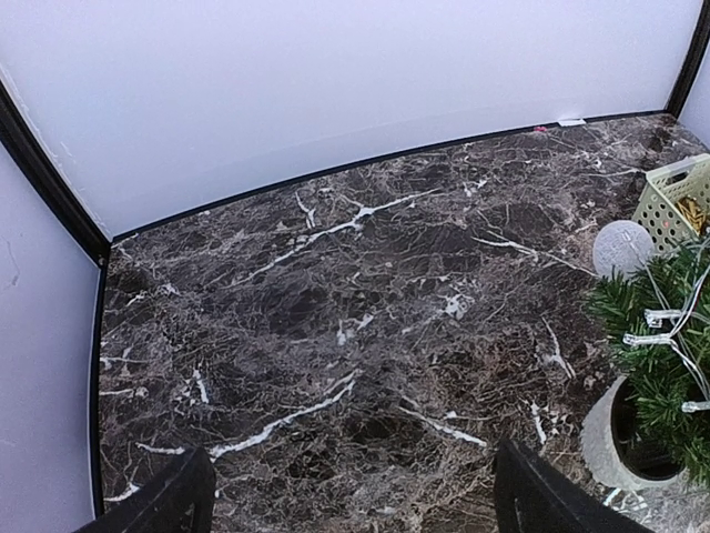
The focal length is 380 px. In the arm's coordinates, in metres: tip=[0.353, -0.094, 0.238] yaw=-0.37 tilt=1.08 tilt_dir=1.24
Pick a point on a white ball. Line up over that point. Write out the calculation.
White ball: pixel (625, 247)
Going straight down, the gripper lands at: (374, 503)
Error right in the image ≈ 0.183 m
Error up in the image ≈ 0.127 m
Image right, in the arm's axes = (cos(yaw), sin(yaw)) = (cos(-0.37), sin(-0.37)) = (0.932, -0.362)
Image up, in the arm's axes = (-sin(yaw), cos(yaw)) = (0.362, 0.932)
Move = error right * image right + error up * image up = 0.183 * (0.932, -0.362) + 0.127 * (0.362, 0.932) = (0.217, 0.052) m
Target = tip + move = (0.353, -0.094) + (0.217, 0.052) = (0.570, -0.042) m
Length of the move = sqrt(0.217^2 + 0.052^2) = 0.223 m
Lined up before moving (within 0.02 m)? 0.223 >= 0.02, so no
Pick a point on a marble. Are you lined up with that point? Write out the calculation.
Marble: pixel (346, 332)
Going straight down, the gripper lands at: (374, 503)
Error right in the image ≈ -0.022 m
Error up in the image ≈ 0.162 m
Image right, in the arm's axes = (cos(yaw), sin(yaw)) = (cos(-0.37), sin(-0.37)) = (0.932, -0.362)
Image up, in the arm's axes = (-sin(yaw), cos(yaw)) = (0.362, 0.932)
Move = error right * image right + error up * image up = -0.022 * (0.932, -0.362) + 0.162 * (0.362, 0.932) = (0.038, 0.159) m
Target = tip + move = (0.353, -0.094) + (0.038, 0.159) = (0.391, 0.065) m
Length of the move = sqrt(0.038^2 + 0.159^2) = 0.163 m
Lined up (within 0.02 m)? 0.163 >= 0.02, so no
